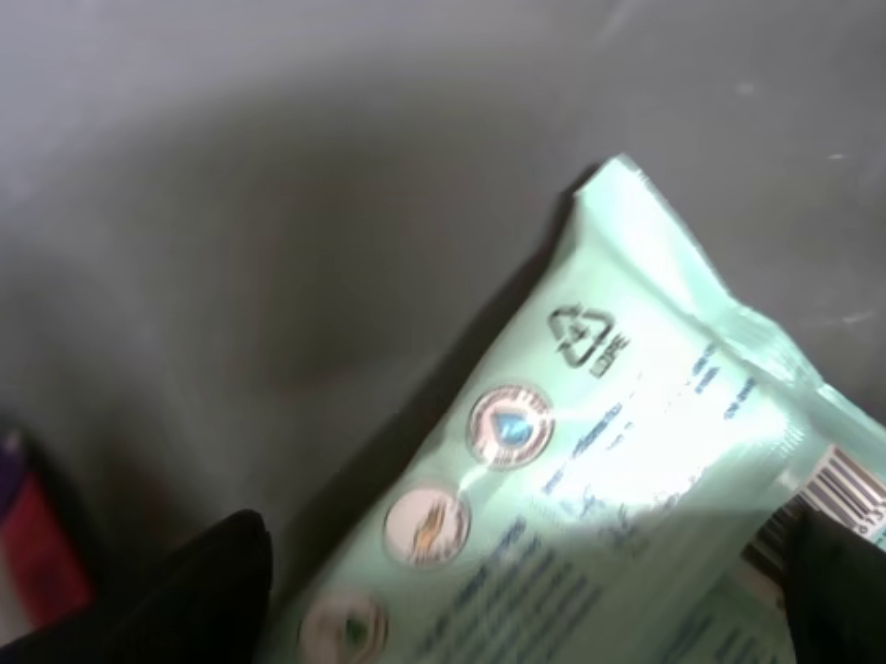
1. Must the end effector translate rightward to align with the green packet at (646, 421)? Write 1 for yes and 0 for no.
1
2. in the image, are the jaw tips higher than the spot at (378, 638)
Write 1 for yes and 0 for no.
1
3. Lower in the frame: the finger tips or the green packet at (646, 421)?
the finger tips
